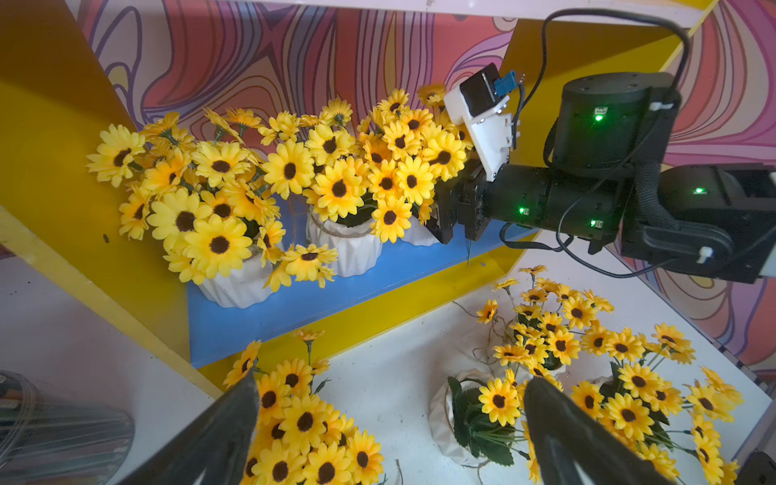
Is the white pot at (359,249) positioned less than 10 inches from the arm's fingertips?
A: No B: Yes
B

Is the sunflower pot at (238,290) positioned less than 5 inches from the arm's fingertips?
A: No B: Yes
A

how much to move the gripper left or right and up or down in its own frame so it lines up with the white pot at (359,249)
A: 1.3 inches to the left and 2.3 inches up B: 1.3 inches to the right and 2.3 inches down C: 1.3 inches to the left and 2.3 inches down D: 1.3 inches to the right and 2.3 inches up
C

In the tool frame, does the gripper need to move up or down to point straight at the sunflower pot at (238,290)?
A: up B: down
B

